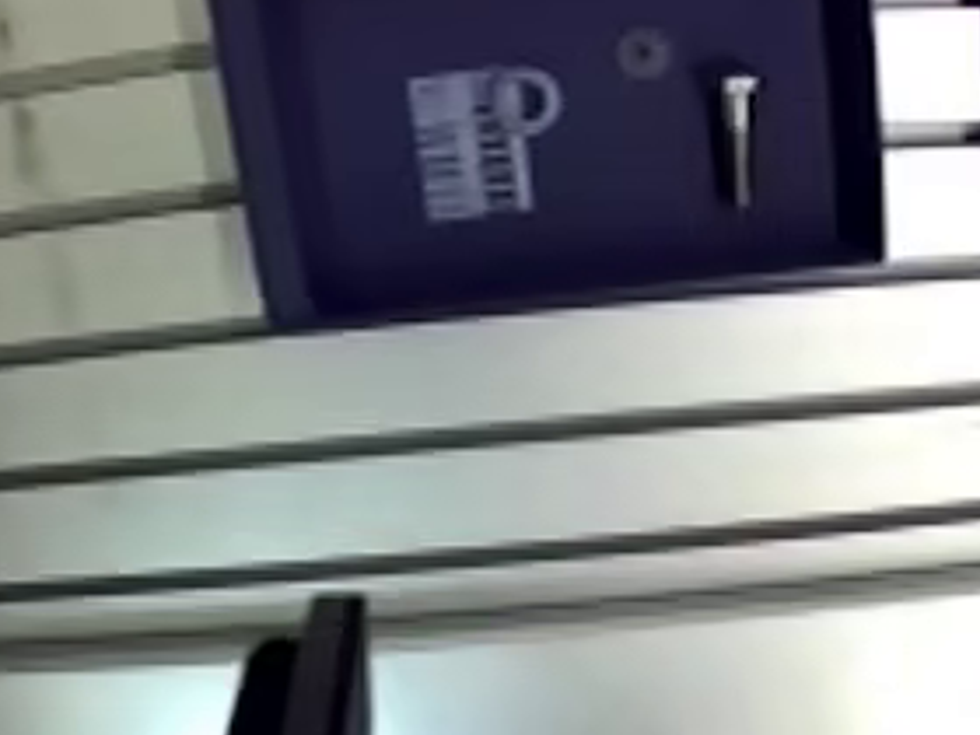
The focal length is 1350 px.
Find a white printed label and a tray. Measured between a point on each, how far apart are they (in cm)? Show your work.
White printed label: at (474, 138), depth ≈ 44.1 cm
Tray: at (271, 176), depth ≈ 42.6 cm
Difference across the image ≈ 6.8 cm
Depth difference = 44.1 - 42.6 = 1.5 cm
Total distance = sqrt(difference across the image^2 + depth difference^2) = sqrt(6.8^2 + 1.5^2) = 7.0 cm
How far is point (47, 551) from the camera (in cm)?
51.8
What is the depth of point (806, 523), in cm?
51.1
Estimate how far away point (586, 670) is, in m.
0.524
